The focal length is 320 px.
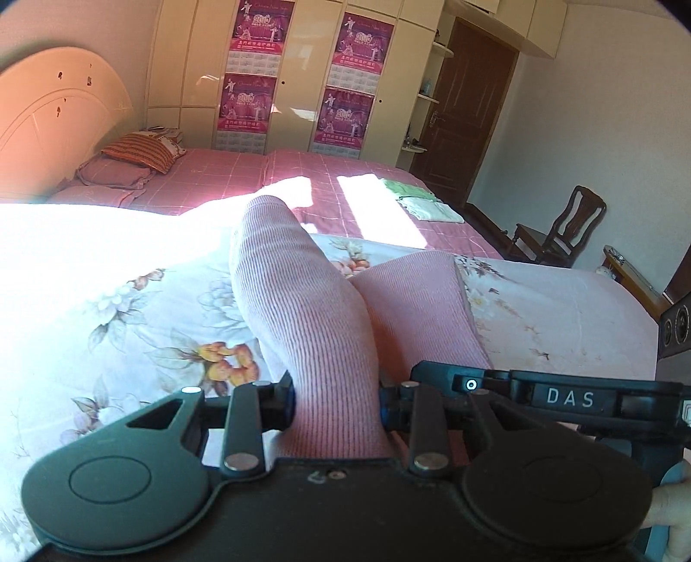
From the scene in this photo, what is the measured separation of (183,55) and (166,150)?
96.2 cm

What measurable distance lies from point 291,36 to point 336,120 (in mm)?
761

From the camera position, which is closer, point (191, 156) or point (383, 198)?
point (383, 198)

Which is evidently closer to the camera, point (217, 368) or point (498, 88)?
point (217, 368)

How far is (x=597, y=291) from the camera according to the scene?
0.637 m

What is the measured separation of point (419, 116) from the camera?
2.648 metres

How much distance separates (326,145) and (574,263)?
7.266ft

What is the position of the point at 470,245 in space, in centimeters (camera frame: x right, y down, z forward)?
(54.9, -19.9, 124.8)

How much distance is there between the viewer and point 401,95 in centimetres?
215.7

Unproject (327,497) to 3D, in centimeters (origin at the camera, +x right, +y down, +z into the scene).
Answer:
(-0.2, 3.8, 5.1)

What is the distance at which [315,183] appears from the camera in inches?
55.61

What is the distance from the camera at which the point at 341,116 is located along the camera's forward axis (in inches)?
86.68

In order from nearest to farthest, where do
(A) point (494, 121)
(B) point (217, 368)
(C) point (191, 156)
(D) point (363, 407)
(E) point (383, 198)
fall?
(D) point (363, 407) < (B) point (217, 368) < (E) point (383, 198) < (C) point (191, 156) < (A) point (494, 121)

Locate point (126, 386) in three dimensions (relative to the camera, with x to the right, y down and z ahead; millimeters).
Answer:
(-192, 85, 238)

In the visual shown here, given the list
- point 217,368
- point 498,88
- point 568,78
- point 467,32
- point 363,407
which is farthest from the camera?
point 498,88

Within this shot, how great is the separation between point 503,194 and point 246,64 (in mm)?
2716

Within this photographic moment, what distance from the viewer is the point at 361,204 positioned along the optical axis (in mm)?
1314

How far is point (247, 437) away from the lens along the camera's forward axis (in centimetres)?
7.0

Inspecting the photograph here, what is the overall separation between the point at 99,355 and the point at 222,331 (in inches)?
5.36

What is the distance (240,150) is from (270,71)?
652 millimetres

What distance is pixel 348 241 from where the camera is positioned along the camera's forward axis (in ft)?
1.681

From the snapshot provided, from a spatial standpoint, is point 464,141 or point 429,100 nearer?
point 429,100

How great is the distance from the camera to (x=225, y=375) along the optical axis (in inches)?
11.03
